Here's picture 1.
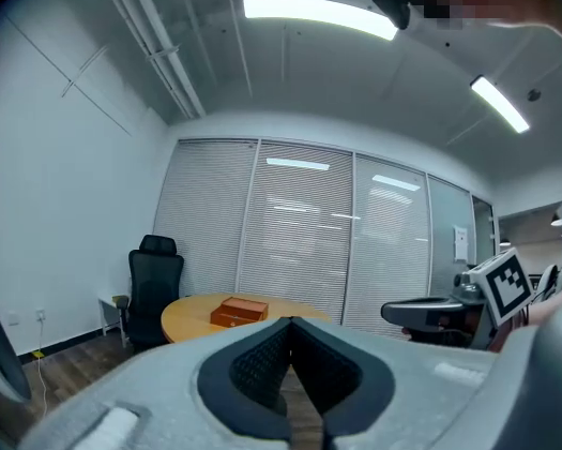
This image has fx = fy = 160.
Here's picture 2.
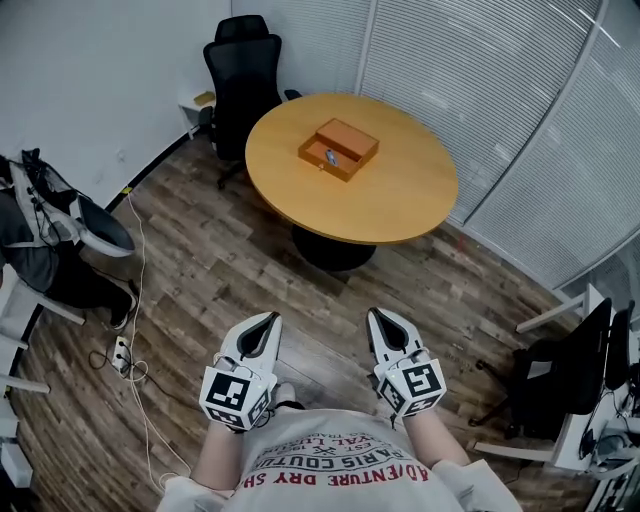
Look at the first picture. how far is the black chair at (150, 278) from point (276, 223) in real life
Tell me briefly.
About 4.4 ft.
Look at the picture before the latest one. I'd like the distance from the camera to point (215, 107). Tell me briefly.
Its depth is about 6.4 ft.
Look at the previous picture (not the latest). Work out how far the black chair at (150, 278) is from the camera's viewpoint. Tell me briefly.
Maybe 4.2 ft.
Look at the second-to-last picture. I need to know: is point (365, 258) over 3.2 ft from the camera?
Yes
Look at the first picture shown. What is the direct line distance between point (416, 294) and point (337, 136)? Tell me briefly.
The distance is about 7.0 ft.
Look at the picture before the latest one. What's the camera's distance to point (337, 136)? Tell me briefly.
Roughly 6.0 ft from the viewpoint.
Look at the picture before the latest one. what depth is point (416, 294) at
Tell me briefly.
It's about 4.6 ft away.
